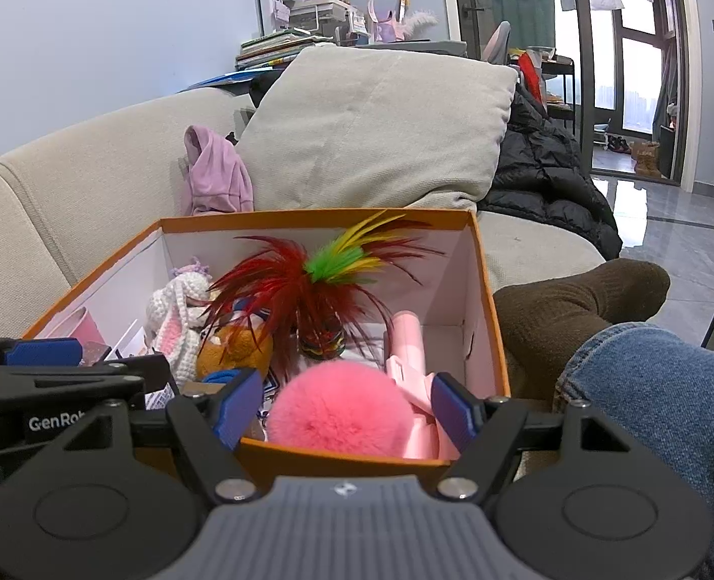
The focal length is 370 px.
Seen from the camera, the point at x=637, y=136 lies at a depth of 264 cm.
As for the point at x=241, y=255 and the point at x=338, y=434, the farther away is the point at x=241, y=255.
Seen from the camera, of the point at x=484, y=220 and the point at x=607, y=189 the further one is the point at x=607, y=189.
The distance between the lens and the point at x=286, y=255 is 30 cm.
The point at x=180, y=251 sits 34 cm from the camera.
